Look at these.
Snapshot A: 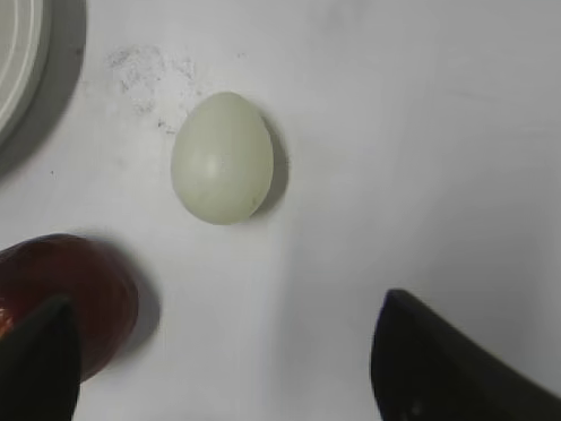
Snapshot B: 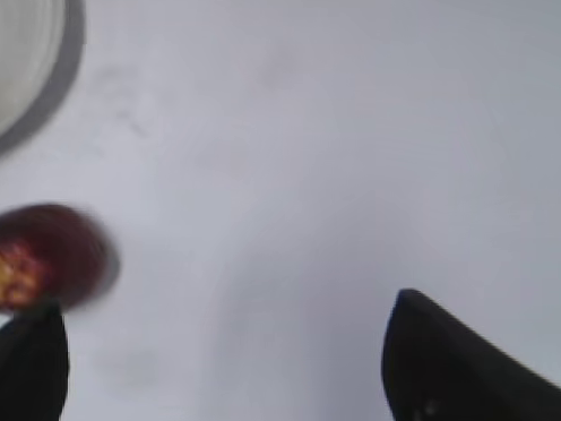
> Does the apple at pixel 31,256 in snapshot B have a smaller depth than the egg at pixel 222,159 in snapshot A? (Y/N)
N.
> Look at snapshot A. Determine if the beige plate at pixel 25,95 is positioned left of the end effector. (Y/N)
Y.
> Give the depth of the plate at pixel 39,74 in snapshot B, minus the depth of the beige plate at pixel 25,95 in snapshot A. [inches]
2.9 in.
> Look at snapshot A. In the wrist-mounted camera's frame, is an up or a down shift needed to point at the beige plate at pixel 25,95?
Up.
